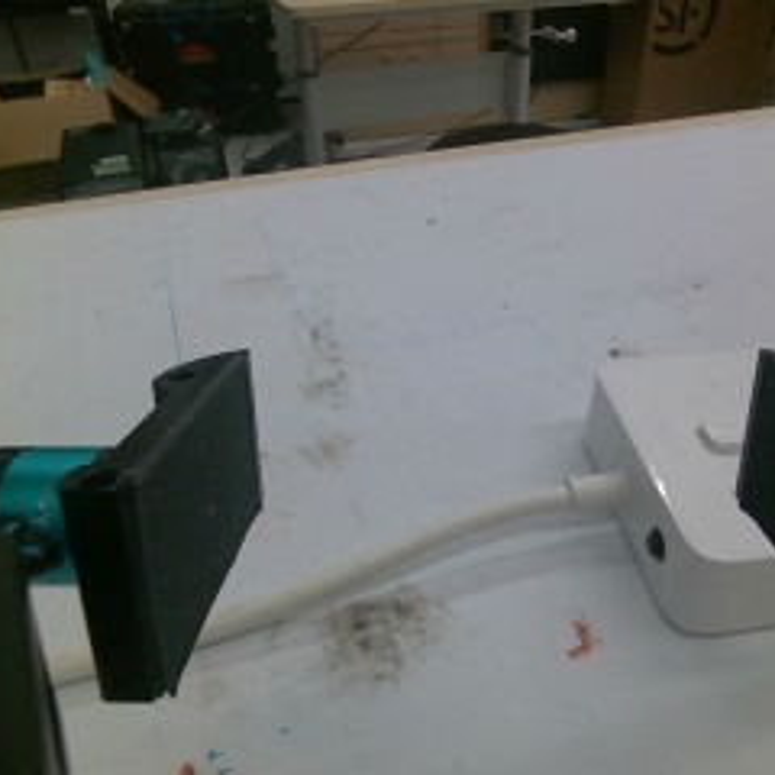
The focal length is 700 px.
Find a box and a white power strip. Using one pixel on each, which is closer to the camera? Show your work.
Box: pixel (689, 59), depth ≈ 245.9 cm
White power strip: pixel (670, 402), depth ≈ 21.7 cm
Compare the depths: 21.7 < 245.9
Closer to the camera: white power strip
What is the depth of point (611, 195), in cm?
42.9
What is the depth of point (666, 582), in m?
0.19
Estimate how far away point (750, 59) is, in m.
2.51
